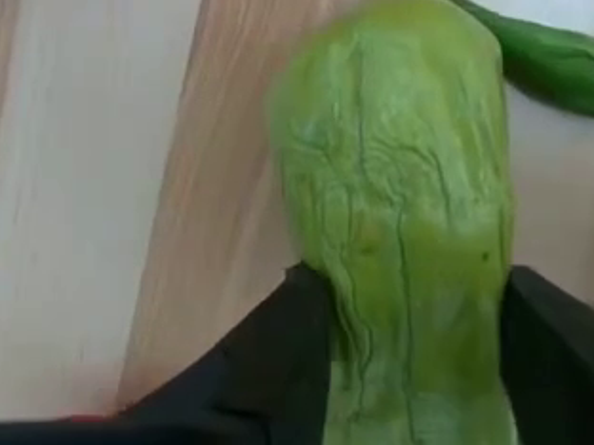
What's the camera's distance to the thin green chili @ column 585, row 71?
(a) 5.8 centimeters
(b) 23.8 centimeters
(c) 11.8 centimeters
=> c
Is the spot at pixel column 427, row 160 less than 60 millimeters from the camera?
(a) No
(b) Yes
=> a
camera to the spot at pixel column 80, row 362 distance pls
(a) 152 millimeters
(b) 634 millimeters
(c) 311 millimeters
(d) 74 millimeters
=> a
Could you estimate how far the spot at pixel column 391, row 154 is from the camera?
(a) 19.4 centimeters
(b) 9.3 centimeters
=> b
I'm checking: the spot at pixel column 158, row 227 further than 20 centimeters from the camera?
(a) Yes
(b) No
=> b
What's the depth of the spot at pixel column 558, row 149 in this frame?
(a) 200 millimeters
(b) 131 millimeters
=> b
